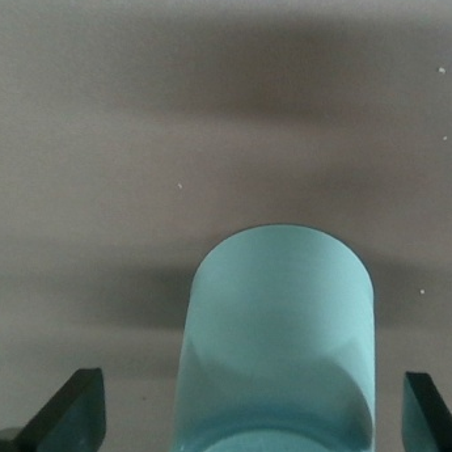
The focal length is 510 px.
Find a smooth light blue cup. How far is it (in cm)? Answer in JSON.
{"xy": [273, 430], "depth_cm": 12.3}
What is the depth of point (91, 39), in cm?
16.7
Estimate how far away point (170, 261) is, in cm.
20.1
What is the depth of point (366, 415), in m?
0.138
